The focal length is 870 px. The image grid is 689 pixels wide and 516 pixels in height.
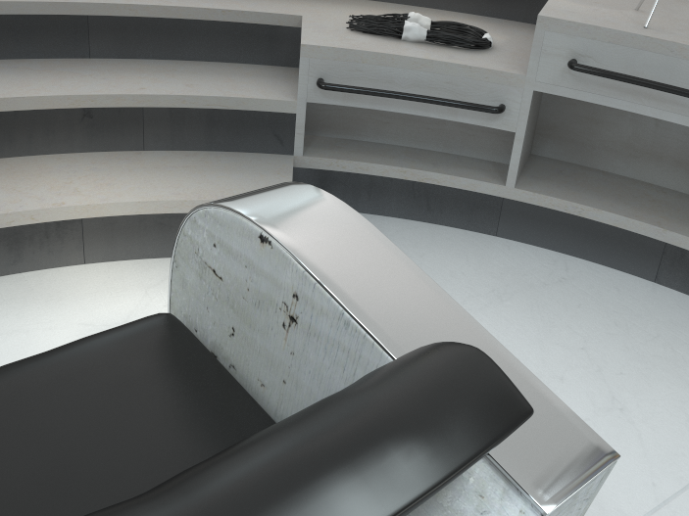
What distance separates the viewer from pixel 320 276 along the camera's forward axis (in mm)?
1110

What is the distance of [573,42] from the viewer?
237 cm

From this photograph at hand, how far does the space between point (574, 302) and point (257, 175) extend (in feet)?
3.18

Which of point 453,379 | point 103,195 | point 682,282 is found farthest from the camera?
point 682,282

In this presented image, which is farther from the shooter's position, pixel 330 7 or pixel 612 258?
pixel 330 7

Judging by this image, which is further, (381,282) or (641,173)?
(641,173)

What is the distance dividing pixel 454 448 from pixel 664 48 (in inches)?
72.6

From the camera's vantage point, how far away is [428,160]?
2.75 metres

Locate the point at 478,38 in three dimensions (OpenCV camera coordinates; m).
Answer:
(0.41, -0.68, 2.65)

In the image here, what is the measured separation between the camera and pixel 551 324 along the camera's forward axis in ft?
7.44

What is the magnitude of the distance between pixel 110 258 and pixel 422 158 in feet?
3.33

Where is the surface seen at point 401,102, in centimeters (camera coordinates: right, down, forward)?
(17, -46, 258)

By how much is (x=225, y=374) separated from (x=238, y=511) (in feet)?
2.10

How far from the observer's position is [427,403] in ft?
2.57

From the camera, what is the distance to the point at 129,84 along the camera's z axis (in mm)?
2586

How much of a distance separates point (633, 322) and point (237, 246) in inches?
56.9

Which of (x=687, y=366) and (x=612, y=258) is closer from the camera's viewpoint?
(x=687, y=366)

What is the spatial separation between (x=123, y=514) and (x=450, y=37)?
87.6 inches

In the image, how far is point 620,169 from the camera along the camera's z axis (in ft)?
9.14

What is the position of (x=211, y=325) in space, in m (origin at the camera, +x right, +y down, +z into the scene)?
(-0.20, 0.10, 1.34)

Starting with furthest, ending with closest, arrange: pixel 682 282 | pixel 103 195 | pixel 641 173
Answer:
pixel 641 173
pixel 682 282
pixel 103 195

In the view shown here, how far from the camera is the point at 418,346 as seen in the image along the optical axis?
3.47 feet

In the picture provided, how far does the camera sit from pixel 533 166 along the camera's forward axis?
9.14 feet
